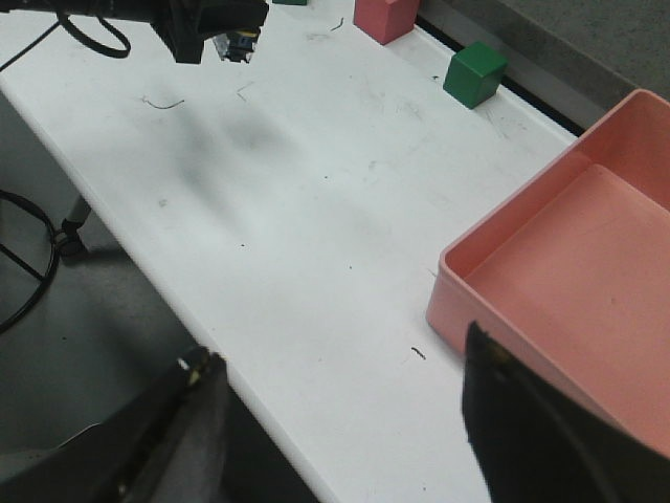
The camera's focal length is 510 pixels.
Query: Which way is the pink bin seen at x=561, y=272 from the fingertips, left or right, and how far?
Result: It comes to 21.5 centimeters right.
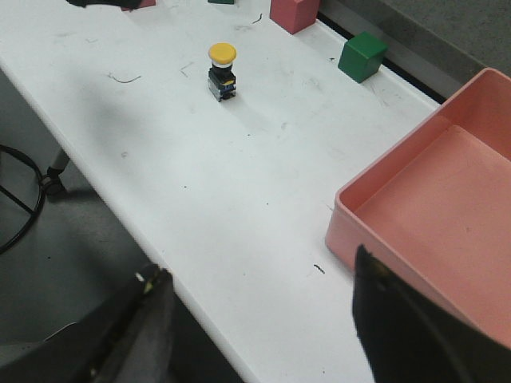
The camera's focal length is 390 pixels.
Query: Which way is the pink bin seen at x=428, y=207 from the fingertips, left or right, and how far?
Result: It comes to 21.5 centimeters right.
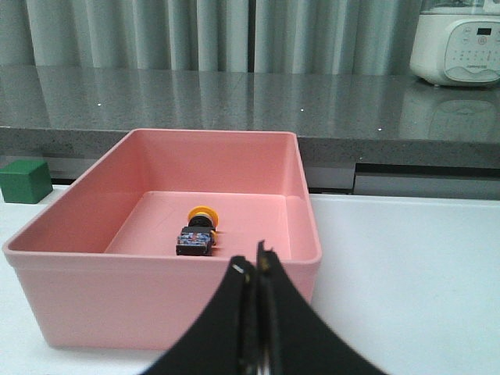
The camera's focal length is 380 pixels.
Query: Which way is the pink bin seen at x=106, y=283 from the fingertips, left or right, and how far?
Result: It comes to 11.0 centimeters left.
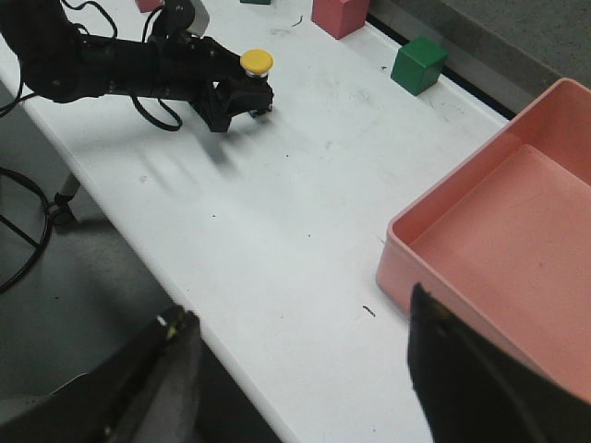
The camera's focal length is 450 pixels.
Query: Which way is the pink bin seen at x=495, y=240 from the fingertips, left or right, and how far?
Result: It comes to 21.4 centimeters right.
